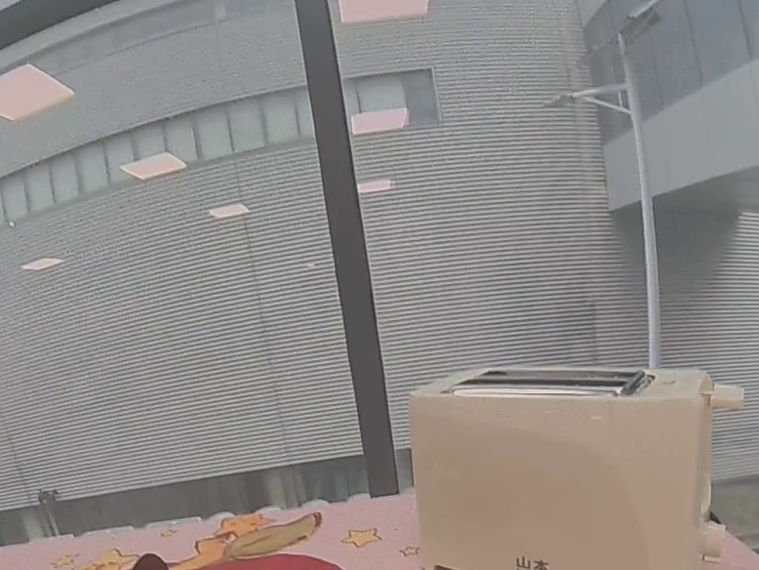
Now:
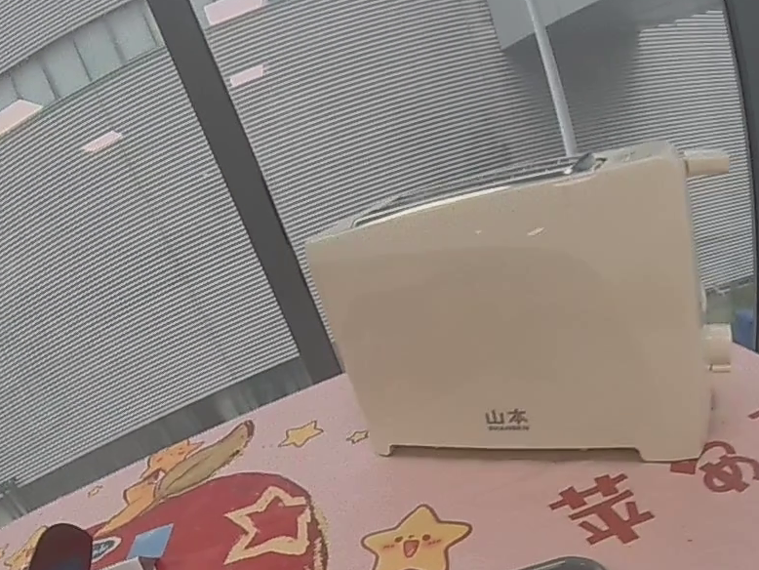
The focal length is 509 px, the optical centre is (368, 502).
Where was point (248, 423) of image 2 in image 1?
[316, 514]
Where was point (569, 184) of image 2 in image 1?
[615, 400]
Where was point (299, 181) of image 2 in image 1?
[403, 308]
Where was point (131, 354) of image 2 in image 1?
[214, 419]
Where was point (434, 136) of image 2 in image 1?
[529, 295]
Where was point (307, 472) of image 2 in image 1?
[361, 569]
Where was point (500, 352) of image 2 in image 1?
[538, 515]
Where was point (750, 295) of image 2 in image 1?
out of view
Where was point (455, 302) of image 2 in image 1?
[512, 469]
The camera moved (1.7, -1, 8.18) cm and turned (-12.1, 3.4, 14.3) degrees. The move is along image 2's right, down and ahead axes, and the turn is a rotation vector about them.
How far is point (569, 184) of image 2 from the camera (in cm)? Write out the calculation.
Match in image 1: (615, 400)
Lens distortion: too large to triangulate
Depth ≈ 20.8 cm
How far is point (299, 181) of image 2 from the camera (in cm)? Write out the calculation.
Match in image 1: (403, 308)
Lens distortion: too large to triangulate
Depth ≈ 101.2 cm
